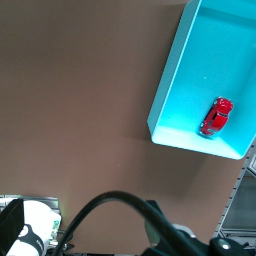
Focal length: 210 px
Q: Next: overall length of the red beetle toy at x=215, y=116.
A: roughly 10.1 centimetres
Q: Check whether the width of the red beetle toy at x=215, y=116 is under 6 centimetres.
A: yes
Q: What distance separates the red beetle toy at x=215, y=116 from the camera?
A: roughly 49.5 centimetres
